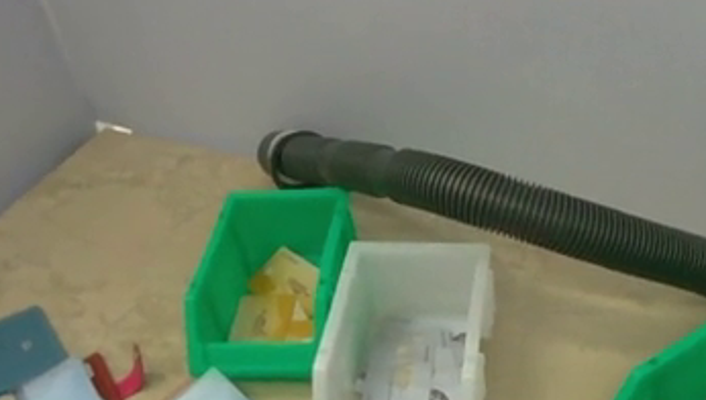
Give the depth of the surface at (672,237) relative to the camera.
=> 672 mm
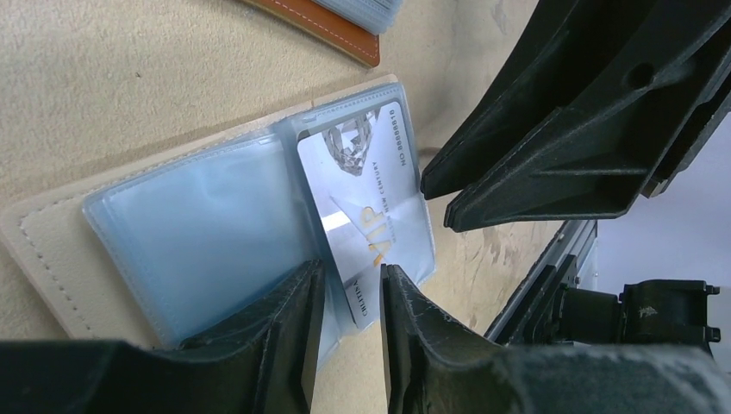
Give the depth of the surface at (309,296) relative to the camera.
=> 125 mm
